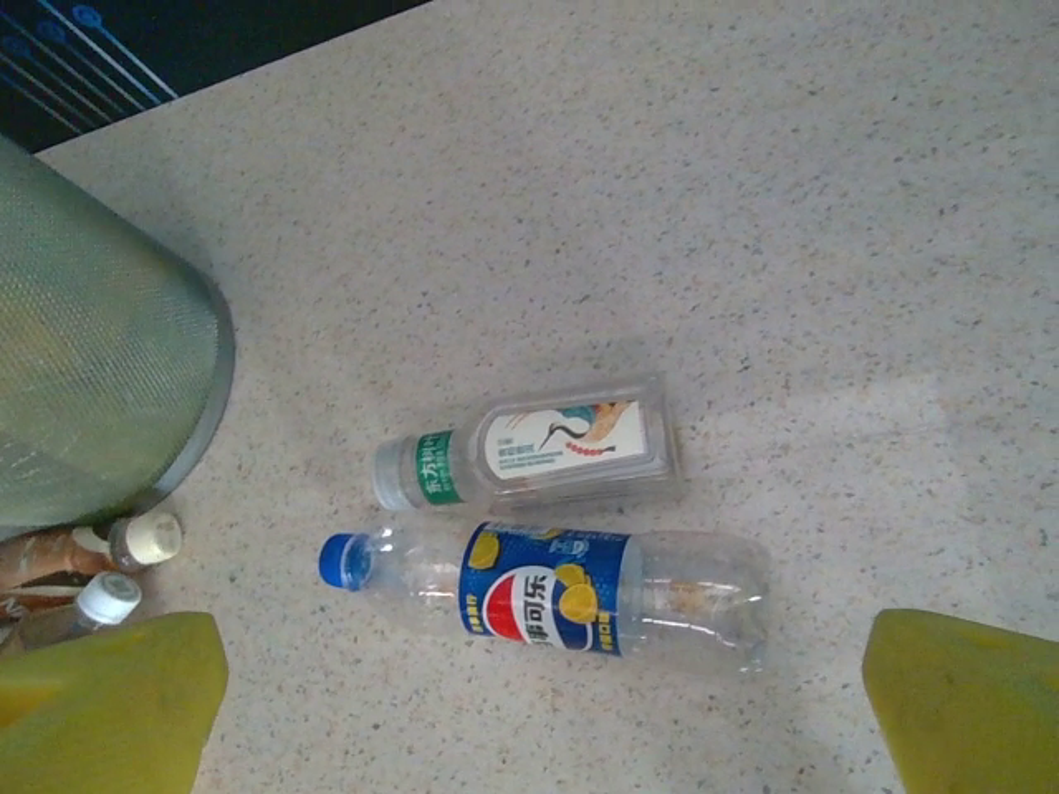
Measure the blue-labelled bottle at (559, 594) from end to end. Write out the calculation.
Real size ≈ 22.6 cm
Edge pixels: (325, 581), (764, 606)
Apparent size = √((764 - 325)² + (606 - 581)²) = 440 px
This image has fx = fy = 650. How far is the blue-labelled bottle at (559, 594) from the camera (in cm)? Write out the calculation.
Distance from the camera = focal length · real size / apparent size = 650 · 22.6 / 440 = 33.4 cm
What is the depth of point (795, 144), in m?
0.375
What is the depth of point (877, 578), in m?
0.302
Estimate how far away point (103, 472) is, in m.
0.394
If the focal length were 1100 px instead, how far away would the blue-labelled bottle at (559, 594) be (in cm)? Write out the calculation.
Distance from the camera = focal length · real size / apparent size = 1100 · 22.6 / 440 = 56.5 cm
